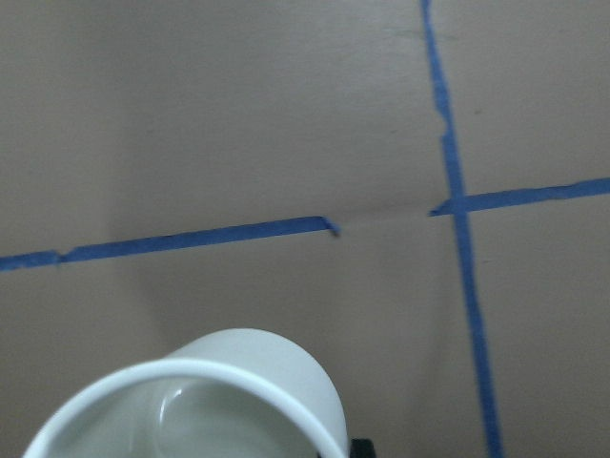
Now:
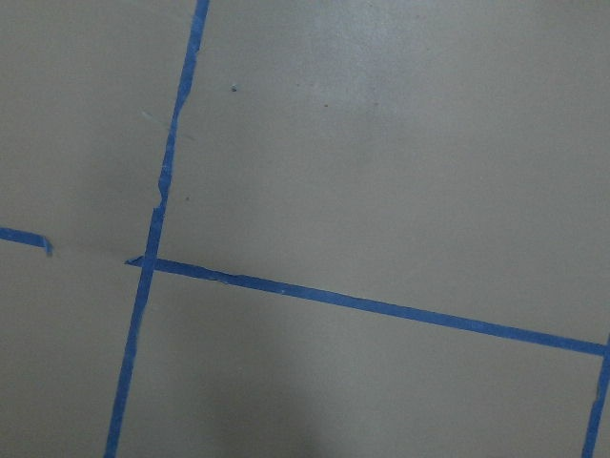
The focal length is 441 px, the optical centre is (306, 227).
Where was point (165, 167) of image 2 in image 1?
[436, 83]
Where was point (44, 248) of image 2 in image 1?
[326, 230]
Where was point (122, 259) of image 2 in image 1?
[424, 211]
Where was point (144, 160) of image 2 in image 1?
[408, 84]
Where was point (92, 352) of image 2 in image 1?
[429, 340]
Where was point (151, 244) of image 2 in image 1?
[453, 182]
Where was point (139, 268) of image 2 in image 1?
[450, 216]
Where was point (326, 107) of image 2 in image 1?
out of view
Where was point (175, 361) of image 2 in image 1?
[536, 317]
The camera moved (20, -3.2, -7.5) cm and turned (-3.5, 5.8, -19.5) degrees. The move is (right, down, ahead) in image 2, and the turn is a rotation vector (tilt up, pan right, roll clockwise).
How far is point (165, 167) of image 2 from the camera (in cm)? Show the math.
Same point in image 1: (436, 83)
Lens distortion: small
With the camera's turn undone = (436, 83) rotated by (3.5, -5.8, 19.5) degrees = (436, 102)
Disparity in x = 436 - 165 = 271 px
Pixels from centre = 436 - 306 = 130 px
Depth = (focal length * move right - pixels from centre * move ahead) / disparity = (441 * 20 - 130 * (-7.5)) / 271 = (8820 - (-975)) / 271 = 9795 / 271 = 36.1 cm
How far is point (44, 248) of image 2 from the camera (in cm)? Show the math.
Same point in image 1: (326, 230)
Lens distortion: small
With the camera's turn undone = (326, 230) rotated by (3.5, -5.8, 19.5) degrees = (285, 203)
Disparity in x = 285 - 44 = 241 px
Pixels from centre = 285 - 306 = -21 px
Depth = (focal length * move right - pixels from centre * move ahead) / disparity = (441 * 20 - (-21) * (-7.5)) / 241 = (8820 - 157.5) / 241 = 8662.5 / 241 = 35.9 cm
